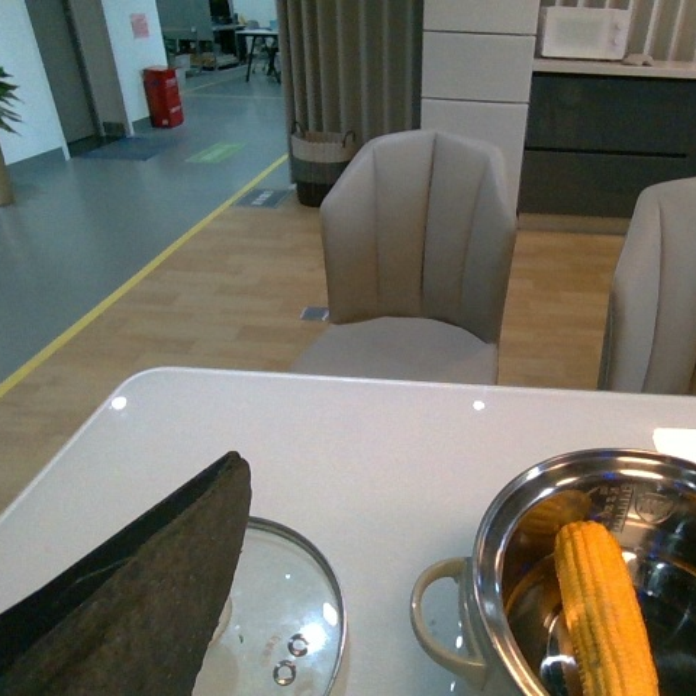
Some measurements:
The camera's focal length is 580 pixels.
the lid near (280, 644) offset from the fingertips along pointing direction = 196 mm
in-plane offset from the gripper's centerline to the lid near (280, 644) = left: 125 mm; down: 344 mm
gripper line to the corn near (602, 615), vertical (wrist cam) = down: 248 mm
